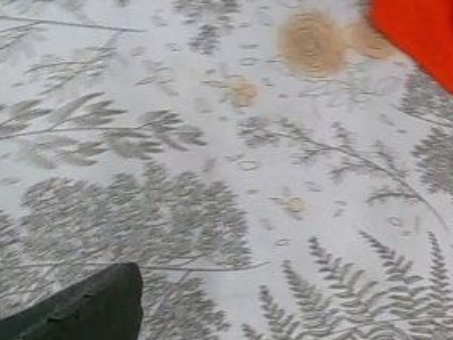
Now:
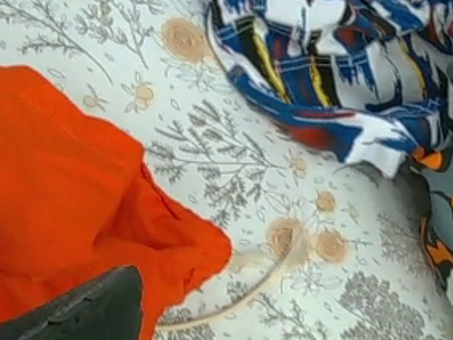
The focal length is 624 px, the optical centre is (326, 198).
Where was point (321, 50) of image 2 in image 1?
out of view
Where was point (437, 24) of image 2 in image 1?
out of view
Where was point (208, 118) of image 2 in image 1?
out of view
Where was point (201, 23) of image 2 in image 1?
out of view
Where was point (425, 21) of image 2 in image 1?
out of view
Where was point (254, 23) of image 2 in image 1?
out of view
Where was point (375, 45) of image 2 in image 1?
out of view
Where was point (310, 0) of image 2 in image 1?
out of view
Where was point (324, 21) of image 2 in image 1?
out of view
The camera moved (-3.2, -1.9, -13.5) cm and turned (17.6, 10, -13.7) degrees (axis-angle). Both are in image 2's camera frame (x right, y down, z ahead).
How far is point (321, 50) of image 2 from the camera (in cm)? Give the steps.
In image 1: out of view, so can't triangulate
Estimated depth ≈ 53.2 cm
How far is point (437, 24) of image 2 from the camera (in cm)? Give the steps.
In image 1: out of view, so can't triangulate
Estimated depth ≈ 60.1 cm
